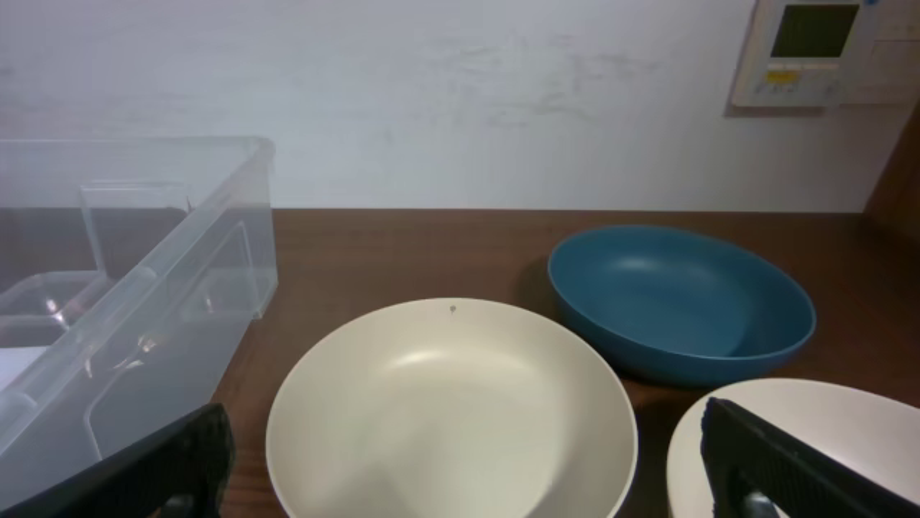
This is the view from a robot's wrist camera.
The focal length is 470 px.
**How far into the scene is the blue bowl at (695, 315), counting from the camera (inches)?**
Approximately 16.6 inches.

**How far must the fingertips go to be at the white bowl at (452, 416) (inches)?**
Approximately 9.2 inches.

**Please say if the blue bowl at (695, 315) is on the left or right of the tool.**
Right.

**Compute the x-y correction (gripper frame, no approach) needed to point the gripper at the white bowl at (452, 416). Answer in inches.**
Left by 0.1 inches, down by 6.3 inches.

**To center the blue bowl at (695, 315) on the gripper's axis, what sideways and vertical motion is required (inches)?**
Right by 8.5 inches, down by 6.0 inches.

